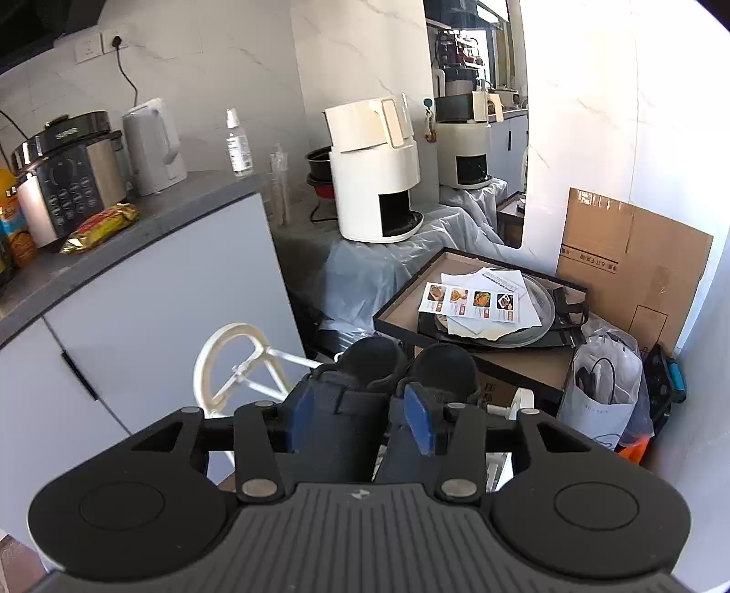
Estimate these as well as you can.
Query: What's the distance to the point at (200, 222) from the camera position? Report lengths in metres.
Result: 0.579m
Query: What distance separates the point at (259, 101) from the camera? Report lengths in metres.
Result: 1.064m
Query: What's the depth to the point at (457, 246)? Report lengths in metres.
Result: 0.955m
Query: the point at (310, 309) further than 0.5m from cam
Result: yes
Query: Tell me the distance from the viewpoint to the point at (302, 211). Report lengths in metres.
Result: 1.128m
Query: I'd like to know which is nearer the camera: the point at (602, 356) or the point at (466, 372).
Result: the point at (466, 372)
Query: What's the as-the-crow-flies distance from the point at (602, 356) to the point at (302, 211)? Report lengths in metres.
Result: 1.007m
